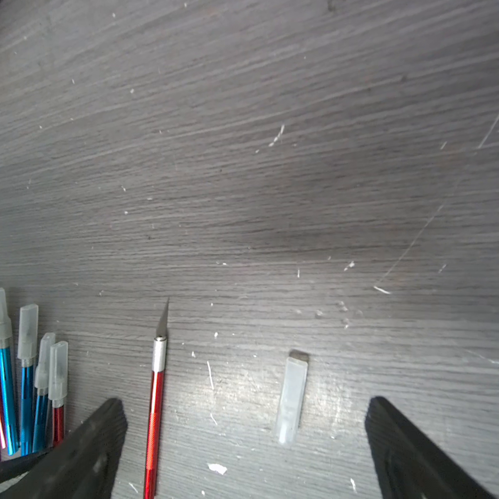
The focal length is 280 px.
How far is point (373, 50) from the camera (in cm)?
12.7
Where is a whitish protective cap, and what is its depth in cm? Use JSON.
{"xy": [50, 338], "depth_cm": 22.7}
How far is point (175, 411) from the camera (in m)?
0.19
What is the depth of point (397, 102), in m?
0.12
